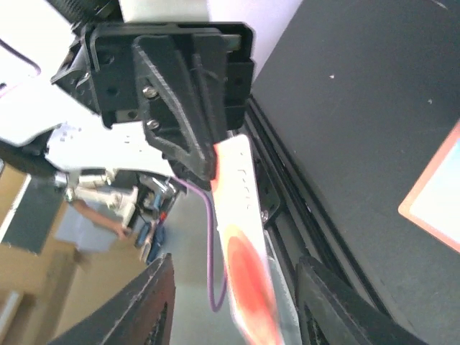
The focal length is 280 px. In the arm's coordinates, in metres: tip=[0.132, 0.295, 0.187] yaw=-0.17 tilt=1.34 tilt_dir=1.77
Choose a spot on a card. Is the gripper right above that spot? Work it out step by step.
Card: at (241, 215)
Going straight down, the gripper lands at: (257, 276)
Gap right in the image ≈ 0.003 m
Gap up in the image ≈ 0.021 m
Image right, in the arm's axes = (cos(yaw), sin(yaw)) = (cos(-0.17), sin(-0.17)) = (0.986, -0.169)
Image up, in the arm's axes = (-sin(yaw), cos(yaw)) = (0.169, 0.986)
Move = gap right × image right + gap up × image up = 0.003 × (0.986, -0.169) + 0.021 × (0.169, 0.986) = (0.007, 0.020) m
Goal = tip + move = (0.132, 0.295) + (0.007, 0.020) = (0.139, 0.315) m
Length of the move = √(0.007² + 0.020²) = 0.021 m
Lined up (within 0.02 m)? 0.021 ≥ 0.02, so no
